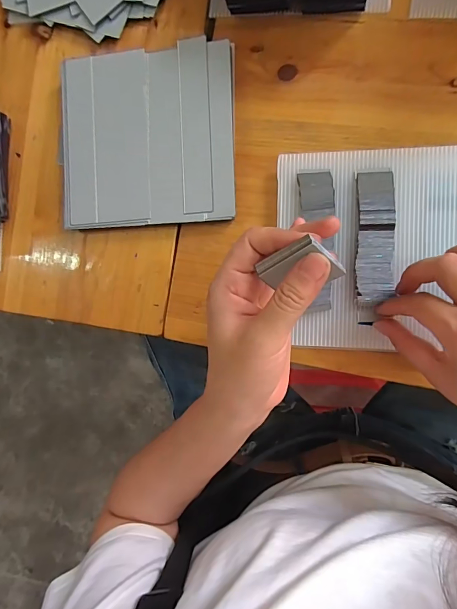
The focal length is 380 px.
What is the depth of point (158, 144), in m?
0.336
